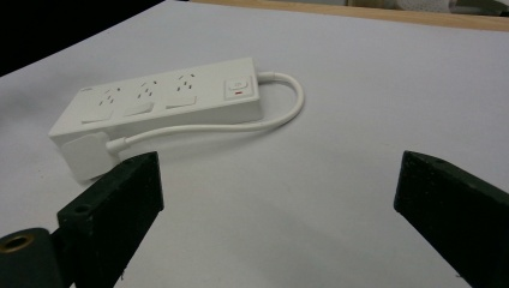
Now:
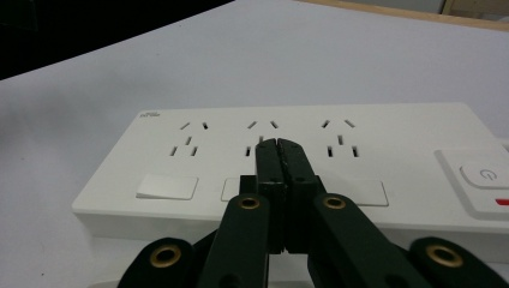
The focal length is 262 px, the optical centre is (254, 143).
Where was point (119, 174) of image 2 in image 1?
[72, 117]
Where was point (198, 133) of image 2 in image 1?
[114, 93]
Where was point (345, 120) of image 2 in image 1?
[190, 74]
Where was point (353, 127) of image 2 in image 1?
[193, 77]
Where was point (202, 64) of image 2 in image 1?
[124, 58]
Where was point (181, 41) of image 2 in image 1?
[110, 44]
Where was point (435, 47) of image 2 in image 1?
[272, 27]
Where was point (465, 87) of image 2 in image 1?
[275, 49]
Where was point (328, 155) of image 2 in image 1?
[177, 90]
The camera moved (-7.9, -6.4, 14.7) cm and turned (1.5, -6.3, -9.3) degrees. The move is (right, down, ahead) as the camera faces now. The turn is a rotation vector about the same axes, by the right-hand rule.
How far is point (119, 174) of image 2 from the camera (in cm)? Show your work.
Match in image 1: (72, 117)
Lens distortion: small
With the camera's turn undone = (72, 117) rotated by (-1.5, 6.3, 9.3) degrees = (118, 100)
Disparity in y = 100 - 174 = -74 px
Pixels from centre = 100 - 143 = -43 px
Depth = (focal length · move down - pixels from centre · move ahead) / disparity = (262 · (-6.4) - (-43) · 14.7) / (-74) = (-1676.8 - (-632.1)) / (-74) = -1044.7 / (-74) = 14.1 cm
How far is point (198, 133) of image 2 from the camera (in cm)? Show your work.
Match in image 1: (114, 93)
Lens distortion: small
With the camera's turn undone = (114, 93) rotated by (-1.5, 6.3, 9.3) degrees = (158, 84)
Disparity in y = 84 - 133 = -49 px
Pixels from centre = 84 - 143 = -59 px
Depth = (focal length · move down - pixels from centre · move ahead) / disparity = (262 · (-6.4) - (-59) · 14.7) / (-49) = (-1676.8 - (-867.3)) / (-49) = -809.5 / (-49) = 16.5 cm
